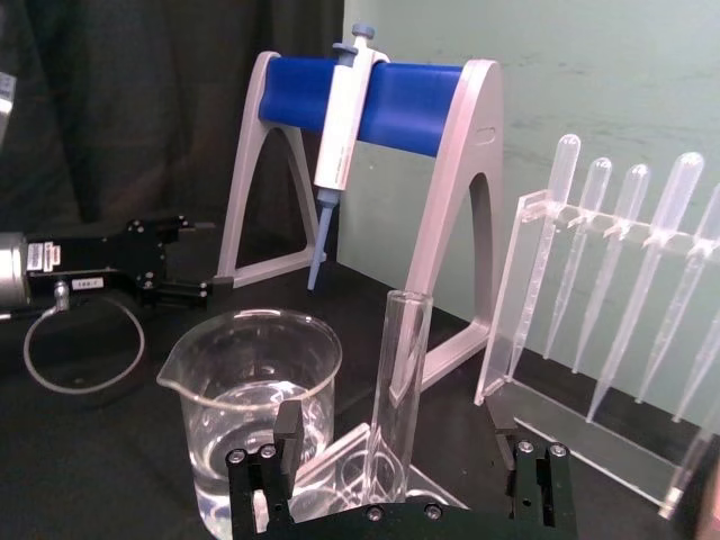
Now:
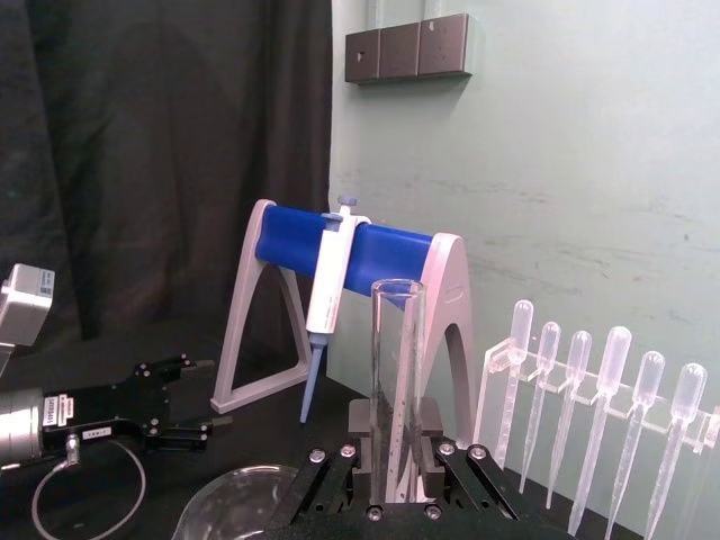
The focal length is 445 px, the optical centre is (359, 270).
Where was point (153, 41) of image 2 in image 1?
out of view
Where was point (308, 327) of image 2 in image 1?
[317, 184]
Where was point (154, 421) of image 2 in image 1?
[149, 274]
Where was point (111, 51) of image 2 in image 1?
out of view
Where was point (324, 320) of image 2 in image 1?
[335, 173]
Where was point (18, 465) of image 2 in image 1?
[9, 315]
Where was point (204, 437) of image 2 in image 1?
[203, 294]
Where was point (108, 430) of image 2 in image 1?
[100, 281]
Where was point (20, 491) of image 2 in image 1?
[21, 349]
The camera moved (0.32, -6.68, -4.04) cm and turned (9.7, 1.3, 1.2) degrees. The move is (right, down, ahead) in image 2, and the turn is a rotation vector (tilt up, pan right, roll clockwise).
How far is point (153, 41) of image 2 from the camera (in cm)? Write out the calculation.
Same point in image 1: out of view, so can't triangulate
Depth ~ 72.0 cm
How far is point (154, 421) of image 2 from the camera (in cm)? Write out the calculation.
Same point in image 1: (149, 274)
Lens distortion: small
With the camera's turn undone = (149, 274) rotated by (-9.7, -1.3, -1.2) degrees = (134, 355)
Parallax in y = 355 - 421 = -66 px
Pixels from centre = 355 - 270 = 85 px
Depth = (focal length * move down - pixels from centre * move ahead) / parallax = (445 * (-6.68) - 85 * (-4.04)) / (-66) = (-2972.6 - (-343.4)) / (-66) = -2629.2 / (-66) = 39.8 cm
